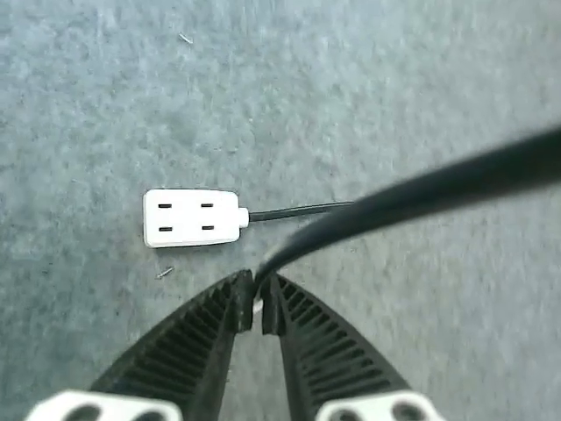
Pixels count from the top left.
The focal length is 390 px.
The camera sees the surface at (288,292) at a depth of 122 millimeters.
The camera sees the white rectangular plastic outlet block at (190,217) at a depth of 210 millimeters.
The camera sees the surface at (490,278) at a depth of 323 millimeters.
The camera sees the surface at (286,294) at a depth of 121 millimeters.
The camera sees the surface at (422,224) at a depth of 301 millimeters.
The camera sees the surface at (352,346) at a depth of 94 millimeters.
